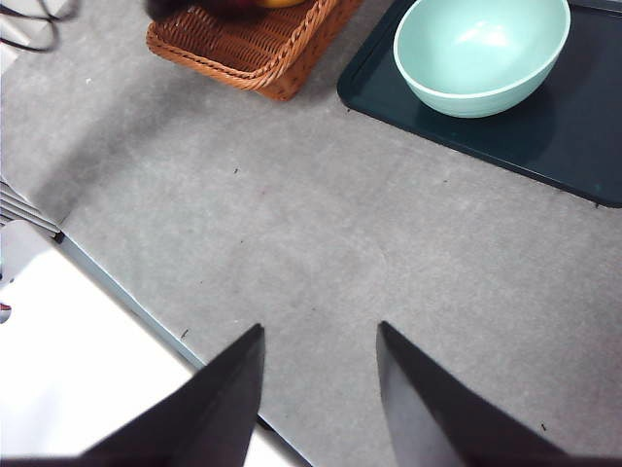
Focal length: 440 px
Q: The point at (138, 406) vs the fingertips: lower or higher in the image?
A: lower
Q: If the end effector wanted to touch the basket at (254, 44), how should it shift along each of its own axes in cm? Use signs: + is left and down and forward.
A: +7.0, -8.9, +41.2
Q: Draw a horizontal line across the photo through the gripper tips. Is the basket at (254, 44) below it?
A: no
